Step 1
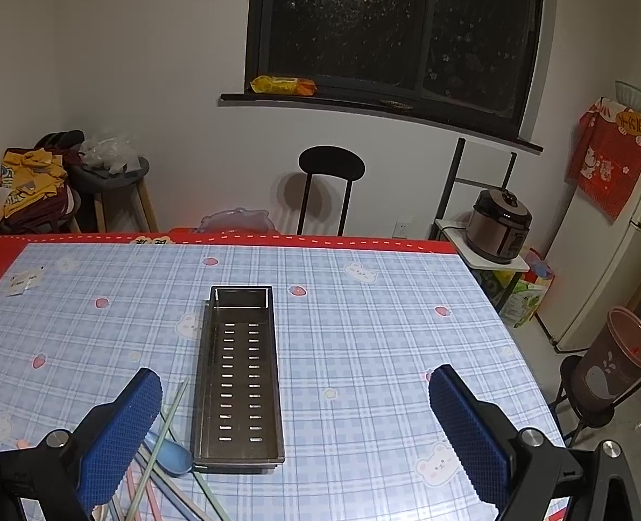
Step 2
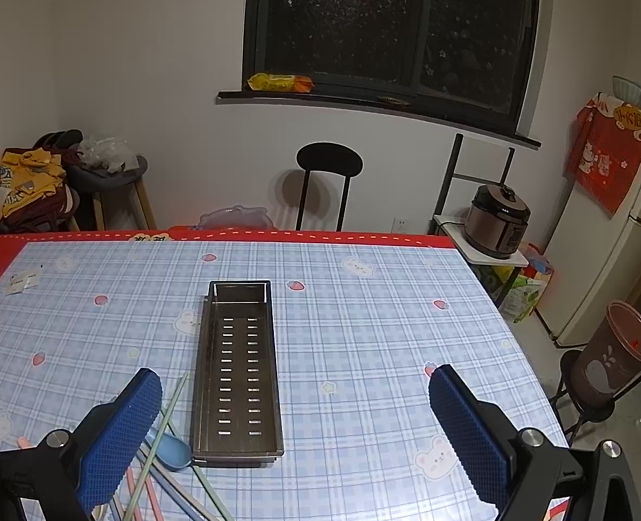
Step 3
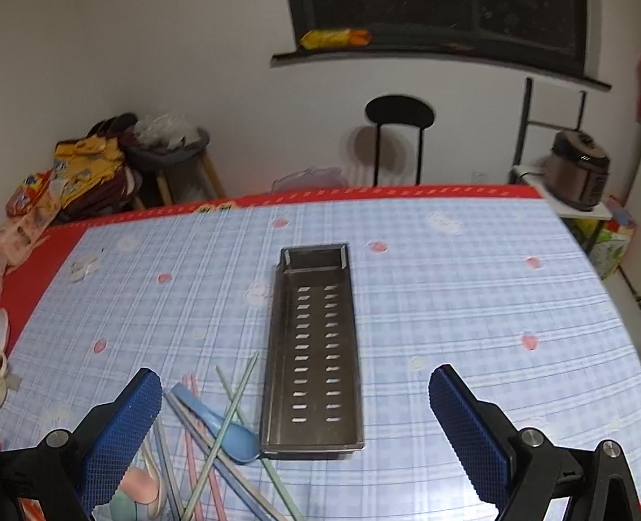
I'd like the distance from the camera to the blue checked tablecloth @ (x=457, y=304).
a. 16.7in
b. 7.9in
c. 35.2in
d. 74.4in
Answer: a. 16.7in
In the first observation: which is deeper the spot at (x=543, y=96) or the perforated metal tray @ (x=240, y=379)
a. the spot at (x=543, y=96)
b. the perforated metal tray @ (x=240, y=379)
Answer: a. the spot at (x=543, y=96)
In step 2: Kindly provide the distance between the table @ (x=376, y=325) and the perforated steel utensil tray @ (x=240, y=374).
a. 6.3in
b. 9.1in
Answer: b. 9.1in
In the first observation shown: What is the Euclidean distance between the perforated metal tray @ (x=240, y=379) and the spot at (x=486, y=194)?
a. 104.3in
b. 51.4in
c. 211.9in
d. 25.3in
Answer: b. 51.4in
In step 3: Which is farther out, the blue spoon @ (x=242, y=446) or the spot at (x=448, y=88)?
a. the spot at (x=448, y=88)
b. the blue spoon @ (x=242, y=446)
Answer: a. the spot at (x=448, y=88)
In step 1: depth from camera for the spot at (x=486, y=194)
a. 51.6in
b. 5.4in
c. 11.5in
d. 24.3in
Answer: a. 51.6in
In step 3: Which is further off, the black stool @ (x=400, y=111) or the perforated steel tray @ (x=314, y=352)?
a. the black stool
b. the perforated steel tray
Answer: a. the black stool
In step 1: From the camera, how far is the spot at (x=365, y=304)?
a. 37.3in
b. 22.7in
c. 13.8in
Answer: b. 22.7in
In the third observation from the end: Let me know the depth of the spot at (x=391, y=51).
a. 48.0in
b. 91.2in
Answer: a. 48.0in
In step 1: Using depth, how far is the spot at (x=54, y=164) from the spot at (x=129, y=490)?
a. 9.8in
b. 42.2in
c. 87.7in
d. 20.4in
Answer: b. 42.2in
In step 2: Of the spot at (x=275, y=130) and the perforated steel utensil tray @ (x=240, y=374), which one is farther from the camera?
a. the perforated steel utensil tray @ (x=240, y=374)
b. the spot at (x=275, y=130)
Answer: b. the spot at (x=275, y=130)
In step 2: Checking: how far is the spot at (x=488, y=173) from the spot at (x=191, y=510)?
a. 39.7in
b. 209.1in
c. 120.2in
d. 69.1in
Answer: d. 69.1in
